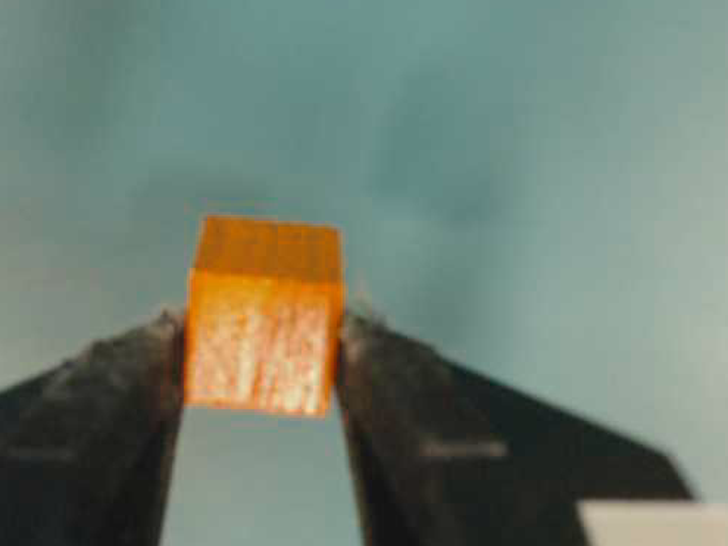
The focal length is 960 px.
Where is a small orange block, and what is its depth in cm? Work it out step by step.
Pixel: (266, 280)
Endpoints: (188, 307), (339, 323)
Apparent size = √((339 − 188)² + (323 − 307)²) = 152 px
Real size ≈ 2.3 cm
Distance from the camera = focal length × real size / apparent size = 960 × 2.3 / 152 = 14.5 cm
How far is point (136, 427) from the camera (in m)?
0.12
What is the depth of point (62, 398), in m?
0.11
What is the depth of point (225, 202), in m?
0.23
